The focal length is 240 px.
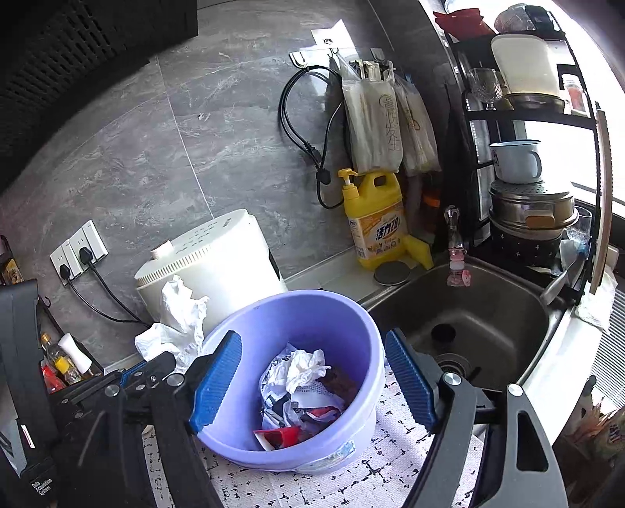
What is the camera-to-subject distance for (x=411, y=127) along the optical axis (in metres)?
0.446

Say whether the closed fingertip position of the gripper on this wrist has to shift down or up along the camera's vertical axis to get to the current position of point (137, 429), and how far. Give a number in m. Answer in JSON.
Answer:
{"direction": "down", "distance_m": 0.040}

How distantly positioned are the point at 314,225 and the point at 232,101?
0.334 metres

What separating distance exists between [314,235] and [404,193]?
250mm

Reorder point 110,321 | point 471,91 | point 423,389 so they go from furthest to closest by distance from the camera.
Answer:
point 110,321, point 471,91, point 423,389

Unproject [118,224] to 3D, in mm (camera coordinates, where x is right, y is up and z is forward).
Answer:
(-408, 90, 377)

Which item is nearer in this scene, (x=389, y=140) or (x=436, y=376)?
(x=436, y=376)

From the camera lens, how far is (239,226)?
11.48 inches

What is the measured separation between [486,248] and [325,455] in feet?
1.781

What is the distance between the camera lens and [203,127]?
1.262 ft

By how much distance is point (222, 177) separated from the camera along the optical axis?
1.435ft

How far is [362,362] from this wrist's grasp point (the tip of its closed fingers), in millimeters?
117

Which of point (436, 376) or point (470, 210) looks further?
point (470, 210)

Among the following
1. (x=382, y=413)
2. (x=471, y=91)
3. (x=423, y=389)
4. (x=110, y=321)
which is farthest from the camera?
(x=110, y=321)

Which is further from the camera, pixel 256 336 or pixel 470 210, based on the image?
pixel 470 210

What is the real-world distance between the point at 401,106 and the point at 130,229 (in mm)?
650

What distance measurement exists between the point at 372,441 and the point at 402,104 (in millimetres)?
630

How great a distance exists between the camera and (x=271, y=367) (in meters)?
0.263

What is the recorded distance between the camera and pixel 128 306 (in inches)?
17.16

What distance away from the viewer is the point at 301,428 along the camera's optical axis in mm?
198

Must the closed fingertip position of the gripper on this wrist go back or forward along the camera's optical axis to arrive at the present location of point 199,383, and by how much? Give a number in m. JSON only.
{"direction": "back", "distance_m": 0.051}

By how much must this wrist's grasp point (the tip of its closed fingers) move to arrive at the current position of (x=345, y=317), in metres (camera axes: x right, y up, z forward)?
(0.032, -0.013, 0.105)

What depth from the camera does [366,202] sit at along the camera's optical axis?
1.589 feet

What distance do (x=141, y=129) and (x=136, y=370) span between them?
18.14 inches

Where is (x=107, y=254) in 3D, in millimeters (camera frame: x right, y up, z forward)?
(-449, 29, 383)

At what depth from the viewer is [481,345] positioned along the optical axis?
16.92 inches

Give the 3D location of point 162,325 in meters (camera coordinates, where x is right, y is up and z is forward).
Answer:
(-0.121, -0.047, 0.164)
